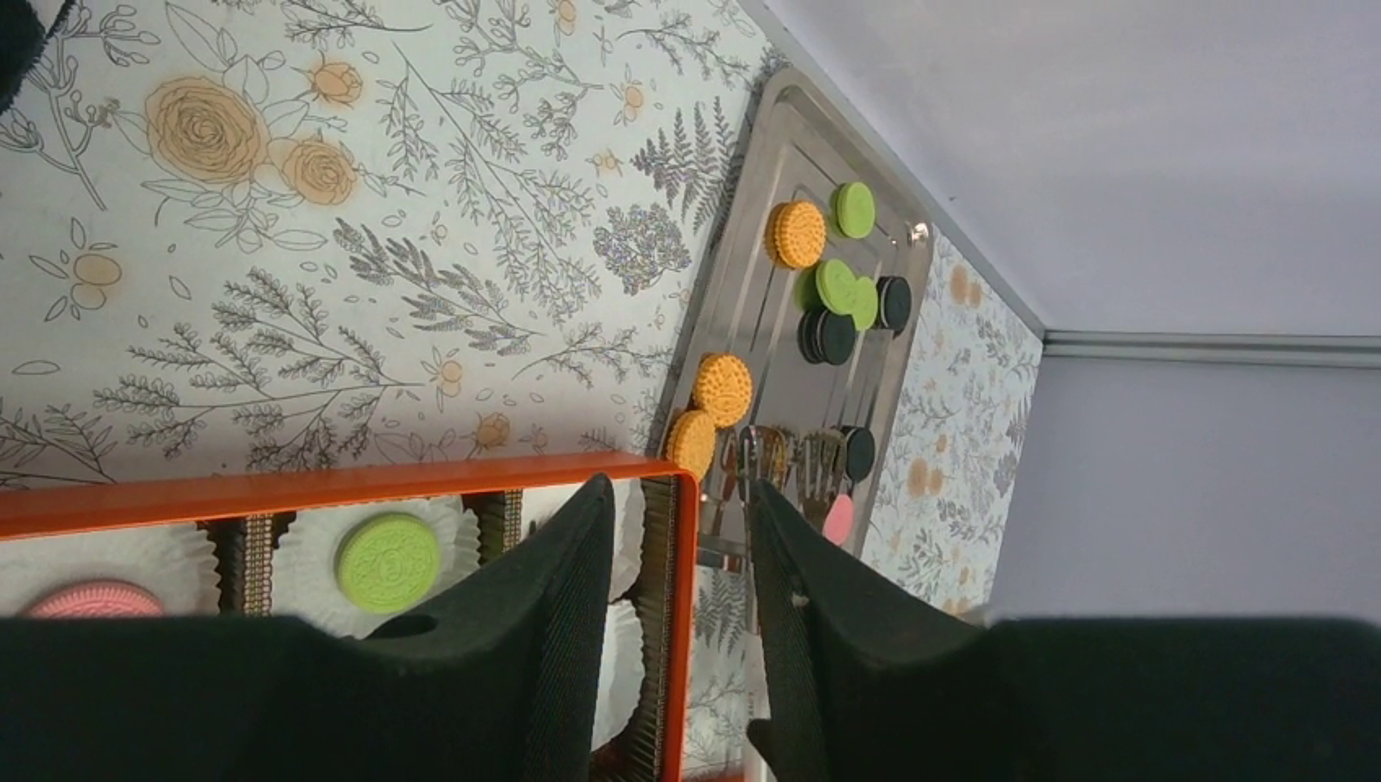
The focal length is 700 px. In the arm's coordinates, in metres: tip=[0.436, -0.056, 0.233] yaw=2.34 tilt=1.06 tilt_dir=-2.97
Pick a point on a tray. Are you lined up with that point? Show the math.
Tray: pixel (808, 153)
Spot straight below the gripper: (327, 414)
Offset right in the picture ≈ 0.334 m
Offset up in the picture ≈ 0.176 m
Picture right, in the arm's axes = (cos(yaw), sin(yaw)) = (cos(2.34), sin(2.34)) = (-0.696, 0.718)
Picture up, in the arm's axes = (-sin(yaw), cos(yaw)) = (-0.718, -0.696)
Move = offset right · picture right + offset up · picture up = 0.334 · (-0.696, 0.718) + 0.176 · (-0.718, -0.696) = (-0.359, 0.117) m
New position = tip + move = (0.436, -0.056) + (-0.359, 0.117) = (0.077, 0.061) m
Length of the move = √((-0.359)² + 0.117²) = 0.378 m
Lined up (within 0.02 m)? 0.378 ≥ 0.02, so no
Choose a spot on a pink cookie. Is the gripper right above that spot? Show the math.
Pink cookie: pixel (98, 598)
Spot straight below the gripper: (327, 414)
Offset right in the picture ≈ -0.082 m
Offset up in the picture ≈ -0.060 m
Picture right, in the arm's axes = (cos(yaw), sin(yaw)) = (cos(2.34), sin(2.34)) = (-0.696, 0.718)
Picture up, in the arm's axes = (-sin(yaw), cos(yaw)) = (-0.718, -0.696)
Move = offset right · picture right + offset up · picture up = -0.082 · (-0.696, 0.718) + (-0.060) · (-0.718, -0.696) = (0.100, -0.017) m
New position = tip + move = (0.436, -0.056) + (0.100, -0.017) = (0.536, -0.073) m
Length of the move = √(0.100² + (-0.017)²) = 0.101 m
Lined up (within 0.02 m)? 0.101 ≥ 0.02, so no
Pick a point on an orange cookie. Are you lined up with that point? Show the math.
Orange cookie: pixel (722, 391)
Spot straight below the gripper: (327, 414)
Offset right in the picture ≈ 0.239 m
Offset up in the picture ≈ 0.002 m
Picture right, in the arm's axes = (cos(yaw), sin(yaw)) = (cos(2.34), sin(2.34)) = (-0.696, 0.718)
Picture up, in the arm's axes = (-sin(yaw), cos(yaw)) = (-0.718, -0.696)
Move = offset right · picture right + offset up · picture up = 0.239 · (-0.696, 0.718) + 0.002 · (-0.718, -0.696) = (-0.168, 0.170) m
New position = tip + move = (0.436, -0.056) + (-0.168, 0.170) = (0.268, 0.114) m
Length of the move = √((-0.168)² + 0.170²) = 0.239 m
Lined up (within 0.02 m)? 0.239 ≥ 0.02, so no
